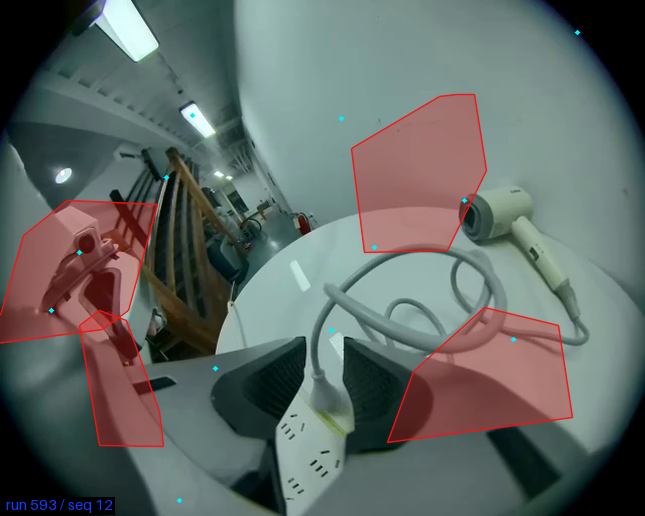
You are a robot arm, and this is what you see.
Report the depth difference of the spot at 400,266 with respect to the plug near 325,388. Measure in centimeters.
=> About 8 centimeters.
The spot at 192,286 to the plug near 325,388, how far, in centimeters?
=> About 132 centimeters.
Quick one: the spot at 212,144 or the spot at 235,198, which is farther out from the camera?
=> The spot at 235,198.
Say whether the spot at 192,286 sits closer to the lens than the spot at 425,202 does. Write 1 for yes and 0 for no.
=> 0
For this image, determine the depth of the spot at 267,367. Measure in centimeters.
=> About 7 centimeters.
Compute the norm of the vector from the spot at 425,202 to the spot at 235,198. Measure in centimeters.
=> About 357 centimeters.
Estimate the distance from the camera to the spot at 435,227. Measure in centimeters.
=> About 24 centimeters.
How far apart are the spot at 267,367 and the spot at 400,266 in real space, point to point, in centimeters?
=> About 21 centimeters.
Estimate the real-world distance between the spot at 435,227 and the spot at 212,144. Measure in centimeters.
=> About 358 centimeters.
